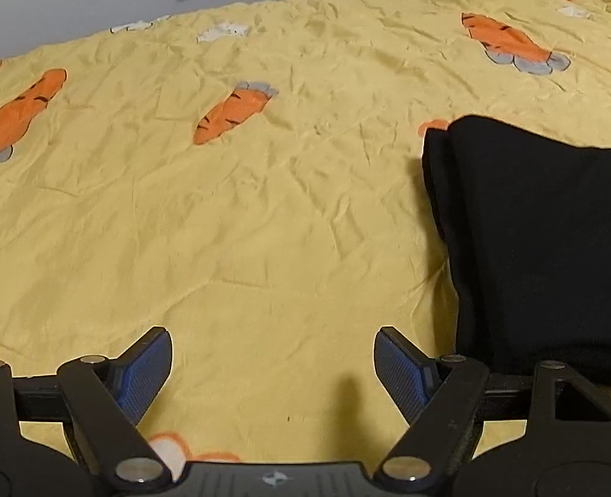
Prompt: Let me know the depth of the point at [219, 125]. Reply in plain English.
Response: Looks like 35.0 cm.

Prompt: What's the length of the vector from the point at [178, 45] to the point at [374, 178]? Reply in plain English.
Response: Straight line: 35.7 cm.

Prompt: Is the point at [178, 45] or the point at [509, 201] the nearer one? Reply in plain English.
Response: The point at [509, 201], by the look of it.

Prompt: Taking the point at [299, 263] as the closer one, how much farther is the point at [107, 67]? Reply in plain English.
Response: Just about 24.0 cm.

